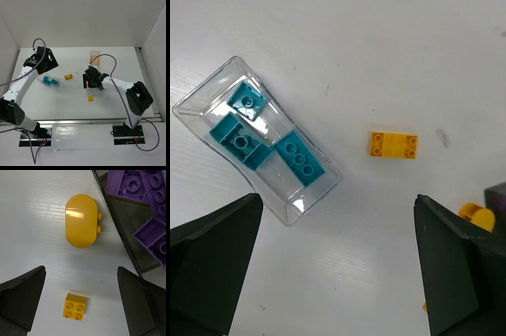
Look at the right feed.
The yellow rectangular brick located at (393,146) less wide than 0.06 metres?
1. No
2. Yes
2.
Find the distance between the yellow rectangular brick located at (393,146) and the camera.
1. 0.537 metres
2. 0.348 metres
2.
